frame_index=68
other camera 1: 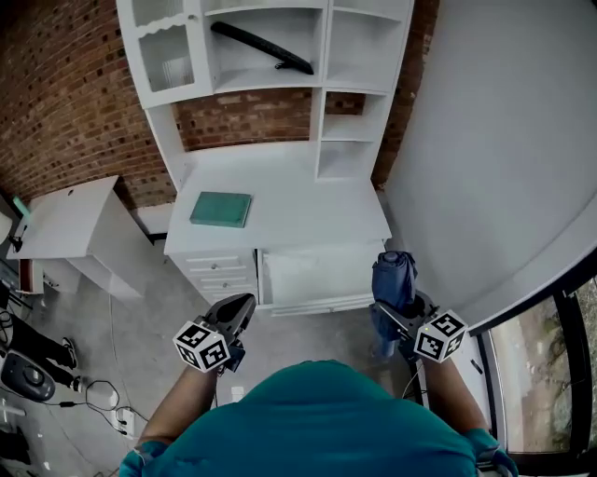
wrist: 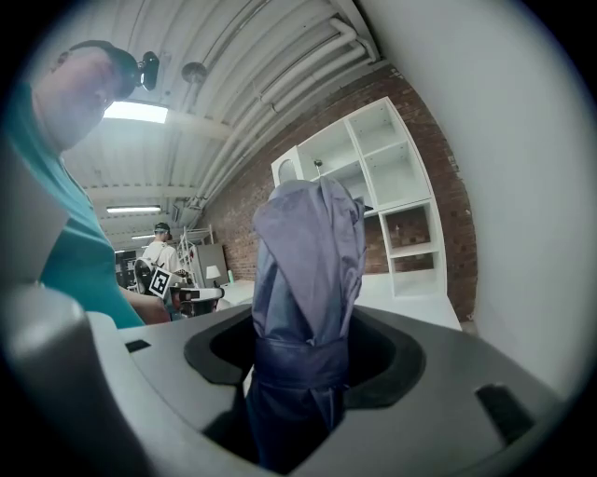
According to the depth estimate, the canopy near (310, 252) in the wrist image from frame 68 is 71 mm from the camera.
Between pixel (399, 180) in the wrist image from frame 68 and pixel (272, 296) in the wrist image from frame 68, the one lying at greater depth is pixel (399, 180) in the wrist image from frame 68.
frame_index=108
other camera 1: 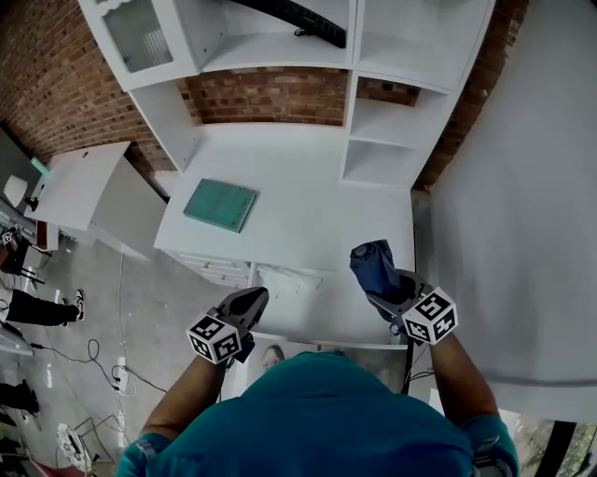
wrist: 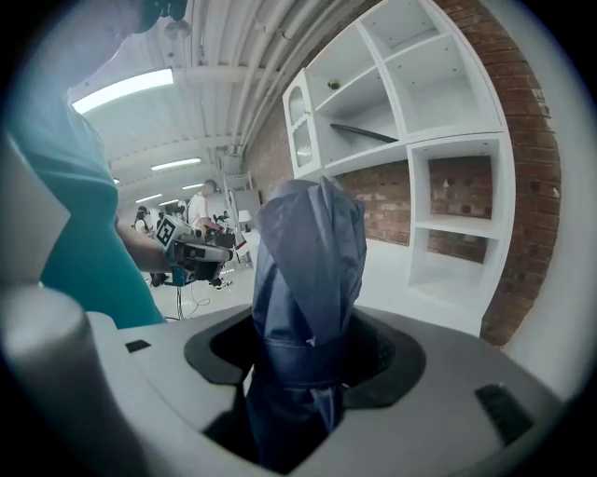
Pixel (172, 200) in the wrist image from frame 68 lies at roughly 2690 mm from the camera.
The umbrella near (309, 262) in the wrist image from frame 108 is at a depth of 81 mm.
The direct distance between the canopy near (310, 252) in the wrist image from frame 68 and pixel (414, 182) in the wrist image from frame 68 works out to 1034 mm.
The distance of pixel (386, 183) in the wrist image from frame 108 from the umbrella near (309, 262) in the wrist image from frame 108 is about 832 mm.
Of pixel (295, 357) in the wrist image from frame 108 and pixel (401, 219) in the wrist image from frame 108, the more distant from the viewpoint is pixel (401, 219) in the wrist image from frame 108.
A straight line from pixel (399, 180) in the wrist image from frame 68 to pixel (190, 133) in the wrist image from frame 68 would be 2514 mm long.
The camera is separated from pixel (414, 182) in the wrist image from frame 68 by 726 mm.
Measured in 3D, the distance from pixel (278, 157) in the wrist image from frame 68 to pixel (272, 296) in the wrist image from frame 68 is 1784 mm.
